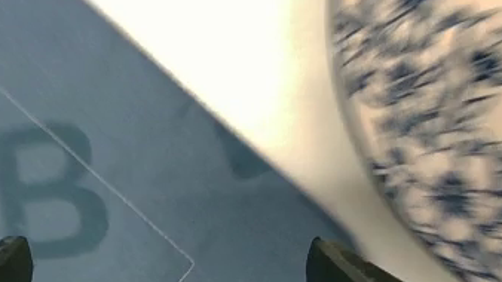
Q: Figure out the distance from the fingertips to the blue-flowered plate seen at <453, 112>.
A: Approximately 113 mm
